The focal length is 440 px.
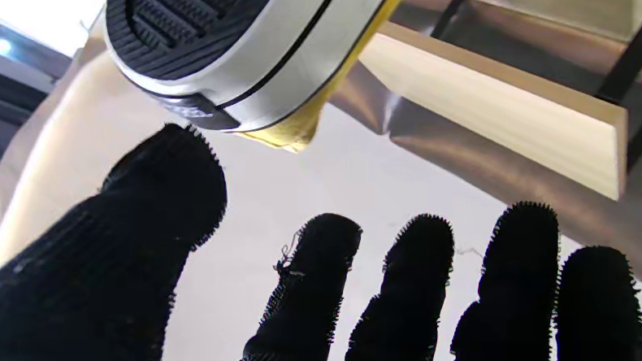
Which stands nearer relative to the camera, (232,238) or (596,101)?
(596,101)

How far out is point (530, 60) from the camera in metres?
0.526

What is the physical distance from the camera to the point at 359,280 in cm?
57.5

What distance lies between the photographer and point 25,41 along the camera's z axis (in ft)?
12.683

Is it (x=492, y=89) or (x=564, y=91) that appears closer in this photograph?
(x=564, y=91)

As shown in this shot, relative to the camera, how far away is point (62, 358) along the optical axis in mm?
57

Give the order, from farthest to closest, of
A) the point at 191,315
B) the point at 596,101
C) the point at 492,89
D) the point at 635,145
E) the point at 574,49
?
the point at 191,315, the point at 574,49, the point at 635,145, the point at 492,89, the point at 596,101

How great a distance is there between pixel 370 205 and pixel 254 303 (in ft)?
0.727

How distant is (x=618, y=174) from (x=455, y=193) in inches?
8.30

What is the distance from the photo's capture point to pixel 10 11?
11.694 ft

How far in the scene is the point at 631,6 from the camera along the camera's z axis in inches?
16.06

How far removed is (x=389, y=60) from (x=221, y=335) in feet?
1.517

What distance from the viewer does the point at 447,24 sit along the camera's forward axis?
0.601 metres

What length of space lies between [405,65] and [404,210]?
0.204m

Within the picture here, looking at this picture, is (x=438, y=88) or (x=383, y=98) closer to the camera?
(x=438, y=88)

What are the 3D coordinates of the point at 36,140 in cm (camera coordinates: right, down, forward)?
(-55.8, -7.9, 89.3)

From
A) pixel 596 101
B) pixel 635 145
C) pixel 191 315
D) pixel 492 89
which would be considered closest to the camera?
pixel 596 101

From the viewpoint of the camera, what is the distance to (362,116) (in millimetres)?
633

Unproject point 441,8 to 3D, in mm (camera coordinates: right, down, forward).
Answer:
(169, -239, 614)

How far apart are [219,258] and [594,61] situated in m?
0.569

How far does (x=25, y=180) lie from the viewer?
0.875 meters

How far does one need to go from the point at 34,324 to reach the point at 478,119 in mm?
449

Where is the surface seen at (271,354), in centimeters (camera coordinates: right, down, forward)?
(-1.2, 4.4, 11.4)
